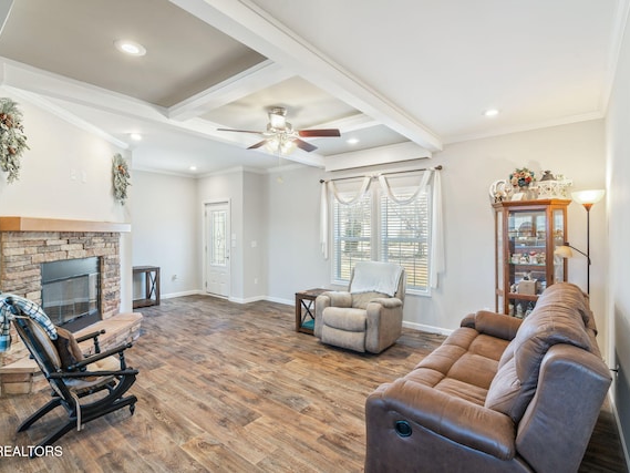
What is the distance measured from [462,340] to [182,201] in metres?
6.45

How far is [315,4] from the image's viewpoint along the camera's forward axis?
1883mm

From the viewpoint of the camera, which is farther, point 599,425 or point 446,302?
point 446,302

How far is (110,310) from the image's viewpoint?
4.47 metres

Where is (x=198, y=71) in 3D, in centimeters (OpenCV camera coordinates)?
(-101, -143, 282)

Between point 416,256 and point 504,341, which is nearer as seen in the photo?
point 504,341

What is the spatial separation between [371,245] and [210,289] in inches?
156

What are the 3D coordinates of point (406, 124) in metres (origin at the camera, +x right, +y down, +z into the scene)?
(1.01, -1.23, 3.57)

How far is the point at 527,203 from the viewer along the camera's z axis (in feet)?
11.6

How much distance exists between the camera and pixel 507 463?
1338 millimetres

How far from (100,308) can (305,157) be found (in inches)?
143

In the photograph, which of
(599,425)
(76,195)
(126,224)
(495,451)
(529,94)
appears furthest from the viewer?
(126,224)

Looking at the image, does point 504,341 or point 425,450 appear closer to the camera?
point 425,450

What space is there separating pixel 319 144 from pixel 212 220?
11.8 ft

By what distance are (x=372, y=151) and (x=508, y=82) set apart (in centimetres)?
243

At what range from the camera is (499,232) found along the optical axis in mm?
3910

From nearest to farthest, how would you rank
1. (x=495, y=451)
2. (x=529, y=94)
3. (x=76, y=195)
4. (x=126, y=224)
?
(x=495, y=451) < (x=529, y=94) < (x=76, y=195) < (x=126, y=224)

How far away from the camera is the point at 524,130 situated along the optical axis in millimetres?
3891

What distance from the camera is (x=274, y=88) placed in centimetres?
313

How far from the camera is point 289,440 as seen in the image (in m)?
2.26

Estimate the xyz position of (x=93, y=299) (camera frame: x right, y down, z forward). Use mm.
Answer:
(-2883, 821, 4258)

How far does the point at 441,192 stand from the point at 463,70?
2124 millimetres

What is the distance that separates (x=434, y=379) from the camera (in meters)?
2.10
